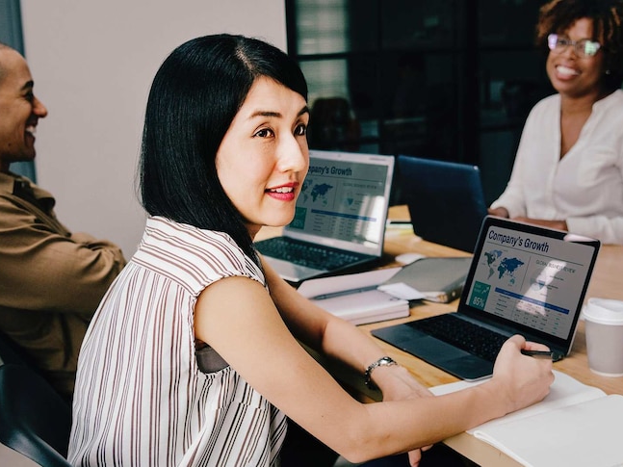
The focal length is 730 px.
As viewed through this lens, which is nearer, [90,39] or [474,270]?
[474,270]

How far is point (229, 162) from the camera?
1134 millimetres

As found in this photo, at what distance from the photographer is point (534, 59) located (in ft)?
15.4

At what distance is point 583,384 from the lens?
49.0 inches

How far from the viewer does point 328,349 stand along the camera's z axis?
1459 millimetres

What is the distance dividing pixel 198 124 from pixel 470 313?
0.75 metres

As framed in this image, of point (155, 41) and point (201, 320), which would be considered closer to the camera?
point (201, 320)

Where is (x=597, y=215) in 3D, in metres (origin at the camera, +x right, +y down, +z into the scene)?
(0.95, -0.06, 2.46)

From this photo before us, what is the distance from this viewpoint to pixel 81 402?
115 centimetres

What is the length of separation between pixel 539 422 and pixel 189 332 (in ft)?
1.76

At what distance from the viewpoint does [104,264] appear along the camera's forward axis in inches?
69.4

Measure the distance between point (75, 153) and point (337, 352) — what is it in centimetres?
229

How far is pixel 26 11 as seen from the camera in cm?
315

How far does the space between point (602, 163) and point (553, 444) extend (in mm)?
1591

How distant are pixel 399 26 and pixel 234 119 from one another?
336cm

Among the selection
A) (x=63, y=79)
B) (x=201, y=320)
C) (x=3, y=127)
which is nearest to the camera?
(x=201, y=320)

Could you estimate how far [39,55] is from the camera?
3189mm

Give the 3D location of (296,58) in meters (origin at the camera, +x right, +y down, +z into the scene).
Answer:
(-0.08, -0.95, 3.96)

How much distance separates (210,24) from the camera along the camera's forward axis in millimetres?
3601

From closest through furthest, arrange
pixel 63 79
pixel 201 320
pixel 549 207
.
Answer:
pixel 201 320
pixel 549 207
pixel 63 79

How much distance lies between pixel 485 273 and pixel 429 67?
10.0 feet

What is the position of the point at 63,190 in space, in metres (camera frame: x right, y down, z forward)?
(-1.14, -0.20, 3.32)
